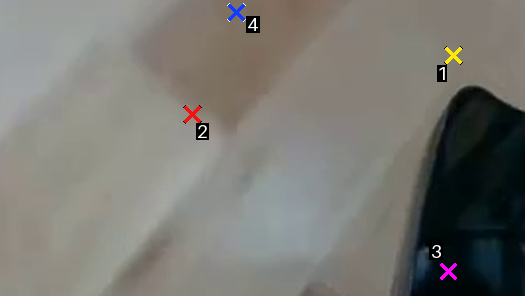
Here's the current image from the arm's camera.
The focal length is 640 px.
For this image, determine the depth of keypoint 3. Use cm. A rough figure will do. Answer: 11
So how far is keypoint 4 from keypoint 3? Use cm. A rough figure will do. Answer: 12
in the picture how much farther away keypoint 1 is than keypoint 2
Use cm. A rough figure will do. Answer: 3
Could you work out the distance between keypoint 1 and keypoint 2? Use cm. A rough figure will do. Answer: 9
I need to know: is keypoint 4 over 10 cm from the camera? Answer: Yes.
